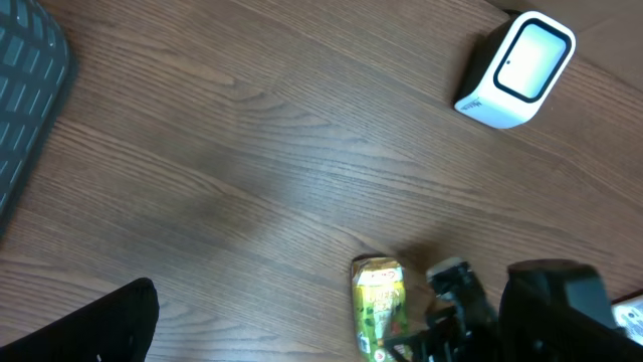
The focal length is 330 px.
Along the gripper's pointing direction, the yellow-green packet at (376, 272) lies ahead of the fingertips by twenty-four centimetres.
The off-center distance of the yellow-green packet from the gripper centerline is seven centimetres right.
